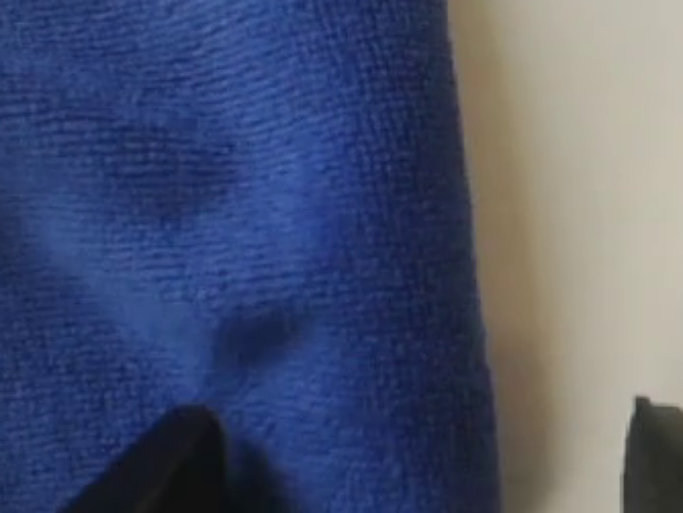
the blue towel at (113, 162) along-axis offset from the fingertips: 11 mm
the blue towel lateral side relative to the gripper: Left
